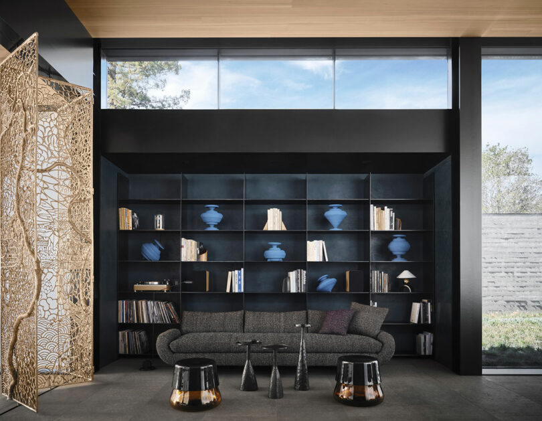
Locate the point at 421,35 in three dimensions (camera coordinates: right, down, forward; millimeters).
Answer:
(1826, -2131, 5887)

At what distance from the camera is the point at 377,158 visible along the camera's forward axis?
6410 mm

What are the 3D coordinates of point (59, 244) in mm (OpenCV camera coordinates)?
(-2463, 397, 5633)

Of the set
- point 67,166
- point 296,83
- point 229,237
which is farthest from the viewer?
point 229,237

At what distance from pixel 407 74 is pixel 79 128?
13.6 ft

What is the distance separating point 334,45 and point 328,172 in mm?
1862

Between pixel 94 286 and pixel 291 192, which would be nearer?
pixel 94 286

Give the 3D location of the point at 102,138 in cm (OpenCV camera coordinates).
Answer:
(-217, -92, 623)

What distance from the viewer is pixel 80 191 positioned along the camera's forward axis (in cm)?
556

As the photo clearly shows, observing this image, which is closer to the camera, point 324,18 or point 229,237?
point 324,18

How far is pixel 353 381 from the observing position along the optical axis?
471cm

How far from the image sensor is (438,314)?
265 inches

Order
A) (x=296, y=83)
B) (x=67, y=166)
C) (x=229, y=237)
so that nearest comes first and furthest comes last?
(x=67, y=166) < (x=296, y=83) < (x=229, y=237)

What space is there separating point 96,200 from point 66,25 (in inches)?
84.2

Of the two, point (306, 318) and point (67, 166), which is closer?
point (67, 166)

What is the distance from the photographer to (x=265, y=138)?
20.3 feet

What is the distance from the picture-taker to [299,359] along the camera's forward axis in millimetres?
5309

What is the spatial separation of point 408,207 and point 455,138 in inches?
62.9

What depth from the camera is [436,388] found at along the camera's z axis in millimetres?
5312

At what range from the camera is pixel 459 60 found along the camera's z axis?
6070 millimetres

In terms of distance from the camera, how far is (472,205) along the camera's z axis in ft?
19.7

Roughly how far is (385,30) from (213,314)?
4.23m

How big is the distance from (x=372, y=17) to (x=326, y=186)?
2.77 m
